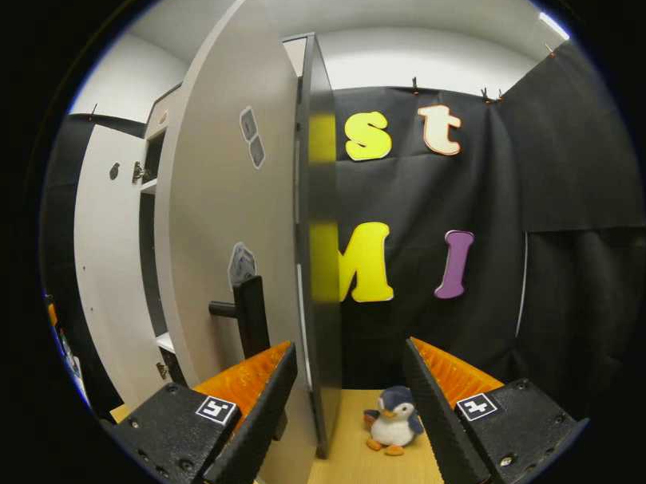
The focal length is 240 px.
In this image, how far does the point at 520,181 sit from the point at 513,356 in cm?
90.2

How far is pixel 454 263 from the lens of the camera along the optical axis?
797 millimetres

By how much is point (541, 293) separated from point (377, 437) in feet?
2.739

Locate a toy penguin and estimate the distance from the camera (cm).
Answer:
(394,430), 36.8 cm

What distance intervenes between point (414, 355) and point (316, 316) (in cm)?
26.2

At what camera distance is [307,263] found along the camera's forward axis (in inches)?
13.57

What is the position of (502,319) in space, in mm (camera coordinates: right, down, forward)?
(759, 357, 753)

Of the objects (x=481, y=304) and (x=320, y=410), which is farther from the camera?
(x=481, y=304)

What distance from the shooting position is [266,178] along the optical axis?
248 mm

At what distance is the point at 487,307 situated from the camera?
77.3 centimetres

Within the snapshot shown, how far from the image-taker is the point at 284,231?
0.303 m

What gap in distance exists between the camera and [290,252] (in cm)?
32.0

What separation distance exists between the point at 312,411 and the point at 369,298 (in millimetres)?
555

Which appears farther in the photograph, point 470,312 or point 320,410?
point 470,312

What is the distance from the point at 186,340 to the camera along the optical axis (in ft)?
0.377

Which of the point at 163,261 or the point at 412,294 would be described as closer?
the point at 163,261

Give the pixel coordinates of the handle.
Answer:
(247, 315)

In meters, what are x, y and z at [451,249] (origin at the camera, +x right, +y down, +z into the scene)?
(0.468, 0.022, 0.796)

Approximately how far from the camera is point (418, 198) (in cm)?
80.8
